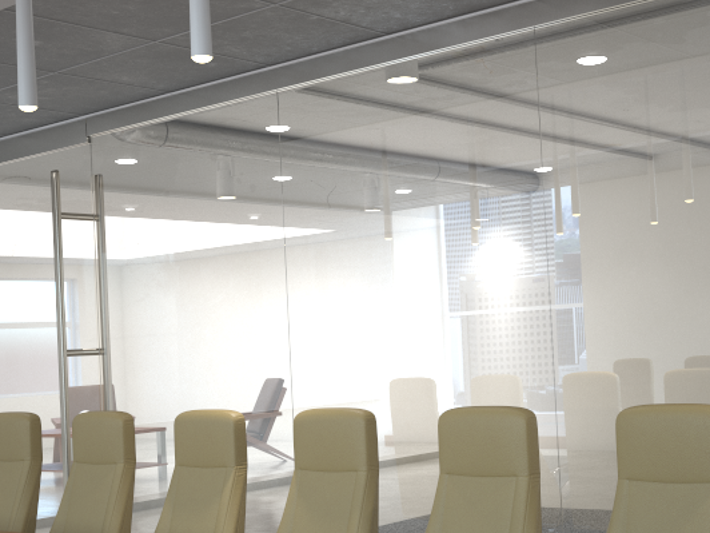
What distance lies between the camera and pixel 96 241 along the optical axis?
9.05m

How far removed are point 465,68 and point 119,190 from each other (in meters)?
3.21

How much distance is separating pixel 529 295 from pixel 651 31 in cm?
154

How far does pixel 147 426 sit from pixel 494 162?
349 centimetres

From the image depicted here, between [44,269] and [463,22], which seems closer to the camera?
[463,22]

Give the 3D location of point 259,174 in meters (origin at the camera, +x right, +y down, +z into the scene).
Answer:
(-0.62, -0.60, 7.88)

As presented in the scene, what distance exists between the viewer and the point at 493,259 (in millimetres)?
6596

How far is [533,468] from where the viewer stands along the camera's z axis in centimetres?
433

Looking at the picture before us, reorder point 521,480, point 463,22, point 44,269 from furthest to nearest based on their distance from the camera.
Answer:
1. point 44,269
2. point 463,22
3. point 521,480

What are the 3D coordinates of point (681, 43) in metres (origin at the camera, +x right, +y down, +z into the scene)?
(1.63, -1.12, 5.85)

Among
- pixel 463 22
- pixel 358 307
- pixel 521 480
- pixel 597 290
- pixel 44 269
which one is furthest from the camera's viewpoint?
pixel 44 269

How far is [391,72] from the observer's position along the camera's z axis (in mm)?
7126

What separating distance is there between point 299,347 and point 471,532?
3.33 meters

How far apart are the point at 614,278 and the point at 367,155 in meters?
1.87

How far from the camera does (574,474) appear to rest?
20.4 feet

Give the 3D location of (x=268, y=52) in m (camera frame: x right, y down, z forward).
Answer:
(-0.52, -1.32, 7.42)

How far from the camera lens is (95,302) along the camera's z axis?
9.05m

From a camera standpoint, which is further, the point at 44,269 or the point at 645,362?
the point at 44,269

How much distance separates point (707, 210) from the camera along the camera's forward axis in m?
5.73

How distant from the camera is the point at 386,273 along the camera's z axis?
7126 millimetres

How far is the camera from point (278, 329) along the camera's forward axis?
7736 mm

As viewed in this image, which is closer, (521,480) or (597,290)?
(521,480)

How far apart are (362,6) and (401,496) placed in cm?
284
